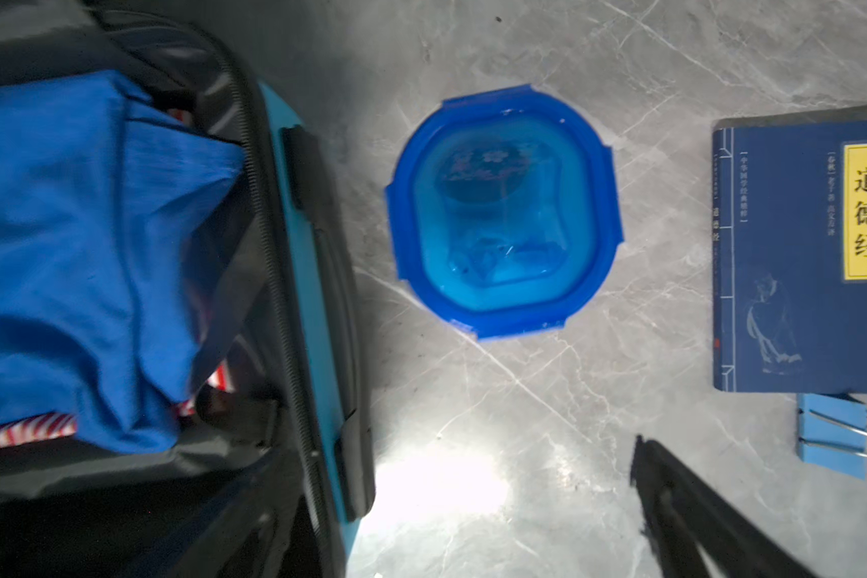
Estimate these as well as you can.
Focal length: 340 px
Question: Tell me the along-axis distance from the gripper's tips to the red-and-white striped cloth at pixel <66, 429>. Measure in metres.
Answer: 0.111 meters

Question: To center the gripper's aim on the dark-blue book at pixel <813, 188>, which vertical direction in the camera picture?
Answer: Up

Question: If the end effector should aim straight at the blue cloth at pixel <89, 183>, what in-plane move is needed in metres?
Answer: 0.206 meters to the left, 0.039 meters up

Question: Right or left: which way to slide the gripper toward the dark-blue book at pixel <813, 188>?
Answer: Right

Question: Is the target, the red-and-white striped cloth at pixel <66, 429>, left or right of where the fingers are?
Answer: Left

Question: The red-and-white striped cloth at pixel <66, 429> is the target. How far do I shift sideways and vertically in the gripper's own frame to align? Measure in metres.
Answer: 0.283 meters to the left, 0.122 meters down

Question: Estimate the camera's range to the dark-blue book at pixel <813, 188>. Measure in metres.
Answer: 0.249 meters

